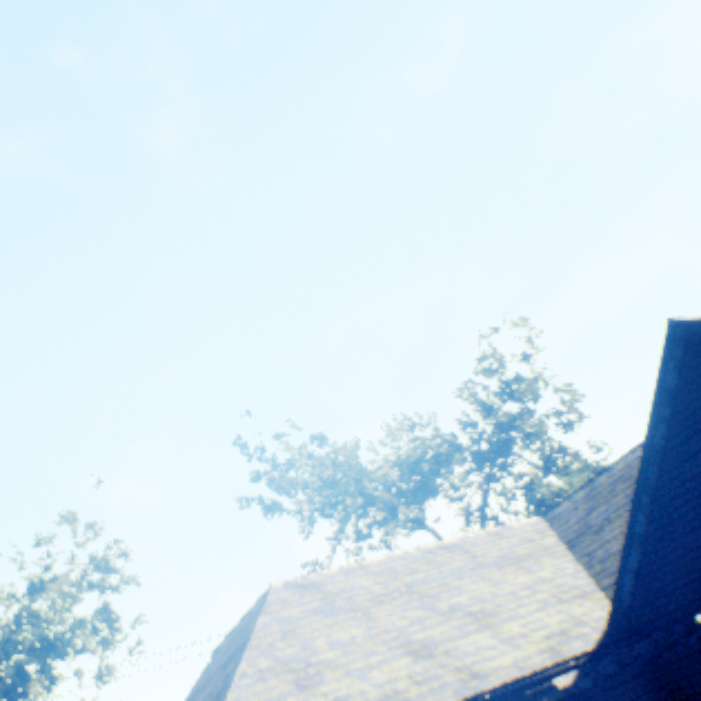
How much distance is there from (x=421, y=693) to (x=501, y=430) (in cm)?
2788

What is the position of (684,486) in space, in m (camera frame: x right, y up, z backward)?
(6.21, -2.74, -14.49)

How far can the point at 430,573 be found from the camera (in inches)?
739

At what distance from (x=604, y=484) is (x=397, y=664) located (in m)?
10.0

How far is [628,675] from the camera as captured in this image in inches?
579

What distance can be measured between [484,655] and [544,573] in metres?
5.11

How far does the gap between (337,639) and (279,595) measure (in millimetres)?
2973

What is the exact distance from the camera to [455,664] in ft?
44.9

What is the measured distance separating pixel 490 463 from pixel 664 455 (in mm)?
24569

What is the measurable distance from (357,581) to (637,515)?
697 centimetres

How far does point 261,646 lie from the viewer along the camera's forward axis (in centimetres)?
1445

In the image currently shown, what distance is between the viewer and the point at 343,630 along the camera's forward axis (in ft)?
49.9

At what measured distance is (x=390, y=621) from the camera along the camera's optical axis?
1568 cm

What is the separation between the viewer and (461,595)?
56.4ft

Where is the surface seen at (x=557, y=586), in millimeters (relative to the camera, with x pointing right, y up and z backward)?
(4873, -5884, -17717)

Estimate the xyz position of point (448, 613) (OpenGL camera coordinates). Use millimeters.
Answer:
(2115, -6090, -16142)

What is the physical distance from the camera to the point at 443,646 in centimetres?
1446

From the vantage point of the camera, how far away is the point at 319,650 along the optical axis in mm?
14245
